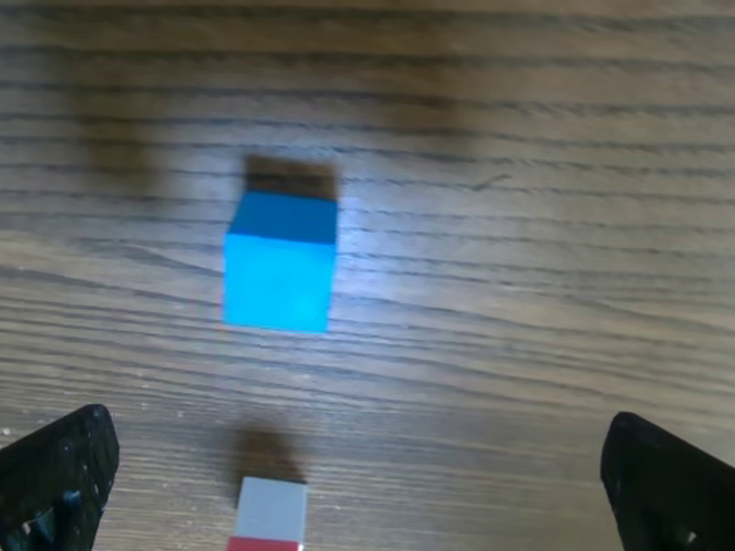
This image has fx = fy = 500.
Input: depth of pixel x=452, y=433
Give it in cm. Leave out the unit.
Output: 19.0
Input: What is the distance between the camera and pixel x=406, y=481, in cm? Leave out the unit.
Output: 20.4
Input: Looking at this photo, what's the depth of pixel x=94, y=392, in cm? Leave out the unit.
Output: 17.0
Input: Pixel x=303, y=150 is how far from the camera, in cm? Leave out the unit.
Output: 13.1
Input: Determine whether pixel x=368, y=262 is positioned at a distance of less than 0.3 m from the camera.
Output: Yes
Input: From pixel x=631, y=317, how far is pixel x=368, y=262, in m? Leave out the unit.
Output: 0.091
